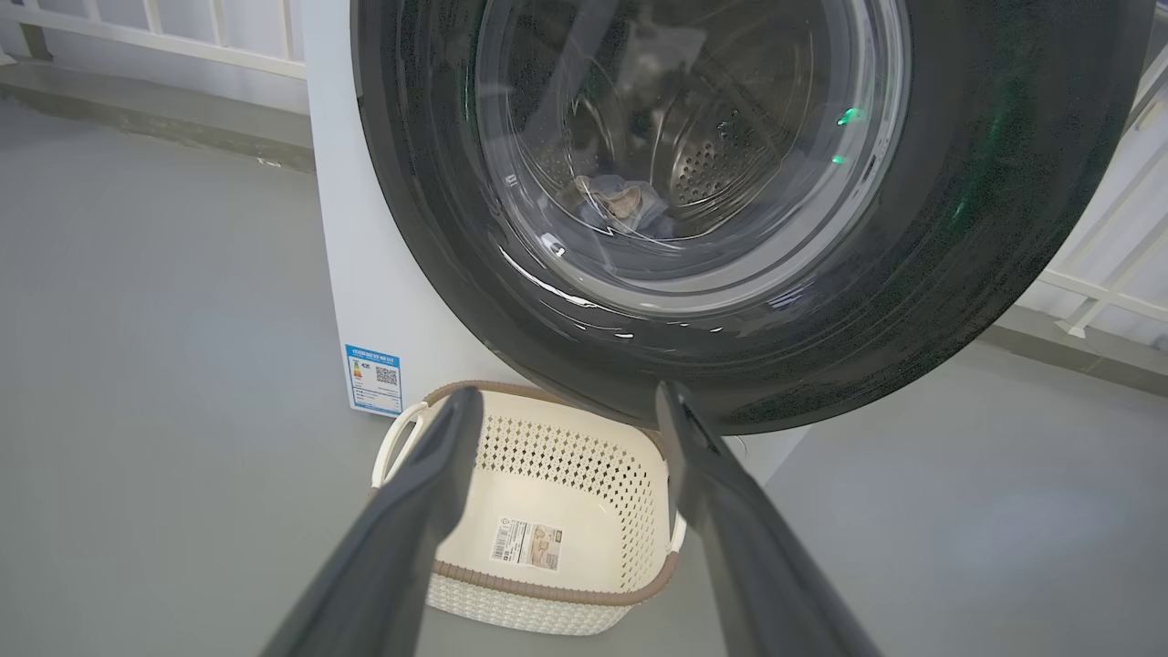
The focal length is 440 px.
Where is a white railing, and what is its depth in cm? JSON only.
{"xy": [151, 37], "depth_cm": 89.3}
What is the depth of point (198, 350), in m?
0.605
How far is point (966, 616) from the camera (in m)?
0.530
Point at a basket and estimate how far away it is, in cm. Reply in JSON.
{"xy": [569, 475], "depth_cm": 56.7}
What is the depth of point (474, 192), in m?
0.388
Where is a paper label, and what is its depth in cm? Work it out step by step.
Location: (529, 541)
Opposite edges: (496, 537), (559, 550)
Apparent size = sqrt((559 - 496)**2 + (550 - 537)**2) = 64 px
Physical size ~ 7.3 cm
Depth = focal length * physical size / apparent size = 440 * 7.3 / 64 = 50.2 cm
